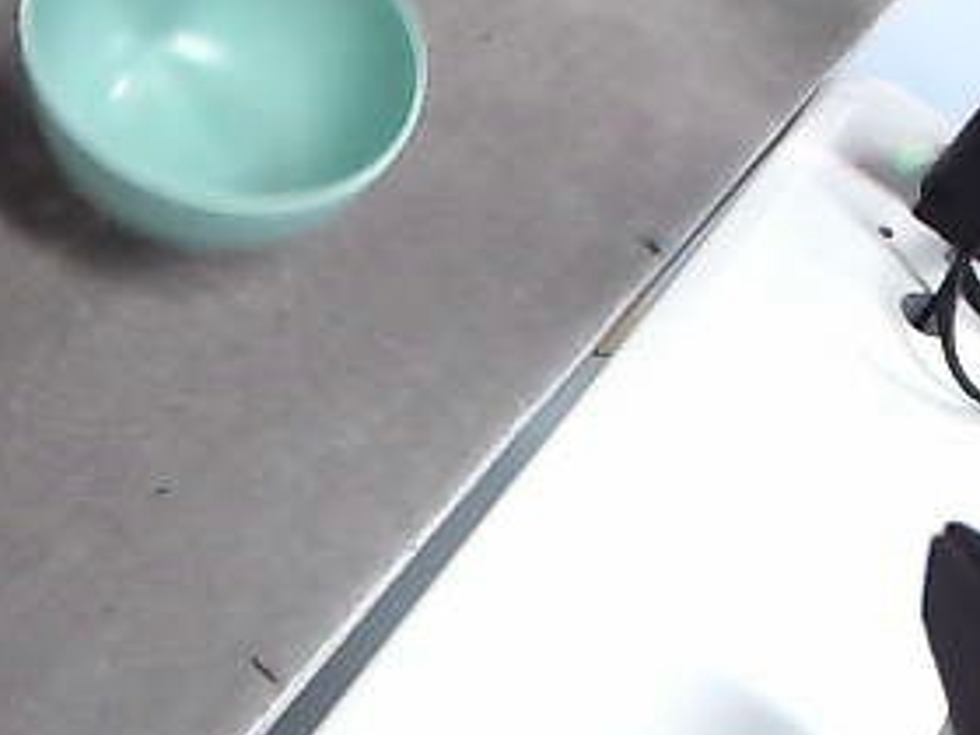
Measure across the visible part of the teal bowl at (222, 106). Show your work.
True span ≈ 12.6 cm
Edge pixels: (21, 4), (404, 139)
Span in the image = √((404 − 21)² + (139 − 4)²) = 406 px
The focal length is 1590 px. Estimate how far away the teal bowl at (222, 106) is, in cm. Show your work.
Distance = focal length × true span ÷ span in the image = 1590 × 12.6 ÷ 406 = 49.3 cm
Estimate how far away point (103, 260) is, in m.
0.514
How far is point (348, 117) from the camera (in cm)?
52.7
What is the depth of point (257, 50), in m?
0.544
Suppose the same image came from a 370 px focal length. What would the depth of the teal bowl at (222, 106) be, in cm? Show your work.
Distance = focal length × true span ÷ span in the image = 370 × 12.6 ÷ 406 = 11.5 cm
